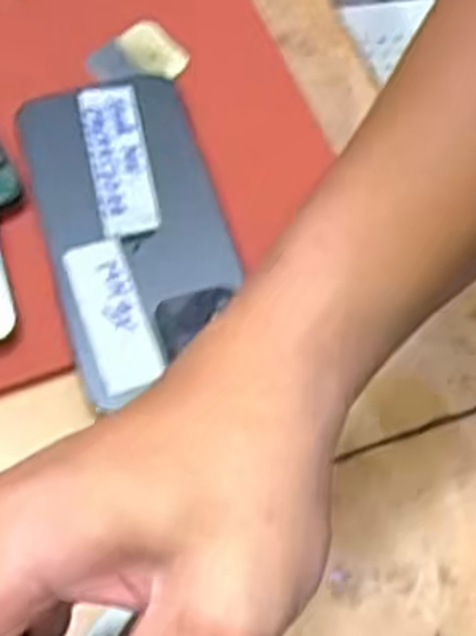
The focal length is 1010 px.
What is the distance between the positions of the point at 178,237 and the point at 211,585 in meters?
0.231

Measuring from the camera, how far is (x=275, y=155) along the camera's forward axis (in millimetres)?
468

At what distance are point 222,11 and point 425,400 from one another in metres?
0.219

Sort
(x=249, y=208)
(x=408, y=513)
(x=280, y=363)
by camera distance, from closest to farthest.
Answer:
(x=280, y=363) → (x=408, y=513) → (x=249, y=208)

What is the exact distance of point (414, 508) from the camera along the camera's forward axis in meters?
0.396

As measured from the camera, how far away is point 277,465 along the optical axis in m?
0.238

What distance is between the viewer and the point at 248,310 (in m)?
0.259

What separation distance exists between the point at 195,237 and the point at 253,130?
0.229ft

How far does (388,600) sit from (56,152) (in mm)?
235

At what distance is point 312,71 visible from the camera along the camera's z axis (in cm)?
49.1

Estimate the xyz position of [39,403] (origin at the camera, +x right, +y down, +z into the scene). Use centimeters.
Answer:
(-8.0, 3.4, 40.0)

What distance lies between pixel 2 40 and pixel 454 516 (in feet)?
0.987

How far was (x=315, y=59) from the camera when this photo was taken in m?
0.493

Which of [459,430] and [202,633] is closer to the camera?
[202,633]

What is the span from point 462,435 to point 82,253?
0.571ft

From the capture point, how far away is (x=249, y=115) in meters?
0.475

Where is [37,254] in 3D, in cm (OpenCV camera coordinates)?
(-8.5, -2.7, 42.3)

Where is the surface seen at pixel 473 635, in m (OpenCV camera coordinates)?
(0.087, 0.117, 0.374)

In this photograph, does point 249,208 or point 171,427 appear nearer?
point 171,427

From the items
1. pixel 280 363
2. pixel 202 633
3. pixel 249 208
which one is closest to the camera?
pixel 202 633

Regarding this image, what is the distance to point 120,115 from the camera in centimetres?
45.3

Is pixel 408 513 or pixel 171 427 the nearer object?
pixel 171 427

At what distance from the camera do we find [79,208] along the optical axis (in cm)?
43.2
